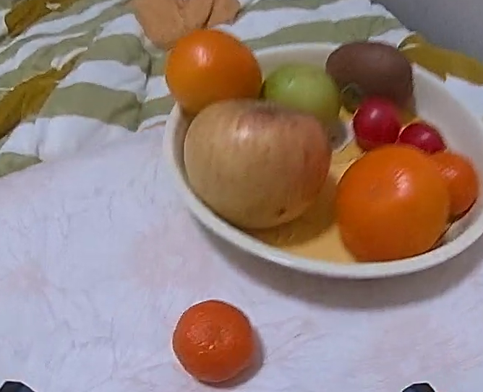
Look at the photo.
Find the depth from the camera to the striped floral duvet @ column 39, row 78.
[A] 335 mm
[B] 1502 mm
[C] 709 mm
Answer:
C
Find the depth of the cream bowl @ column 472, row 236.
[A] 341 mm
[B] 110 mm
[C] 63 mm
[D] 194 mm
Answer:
D
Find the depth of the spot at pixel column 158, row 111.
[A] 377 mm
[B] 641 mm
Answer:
B
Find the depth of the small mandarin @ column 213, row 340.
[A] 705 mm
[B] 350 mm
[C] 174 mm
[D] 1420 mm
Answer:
C
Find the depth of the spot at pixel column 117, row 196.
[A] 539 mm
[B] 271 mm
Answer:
B
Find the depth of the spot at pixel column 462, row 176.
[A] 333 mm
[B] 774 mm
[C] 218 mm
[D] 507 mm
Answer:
C
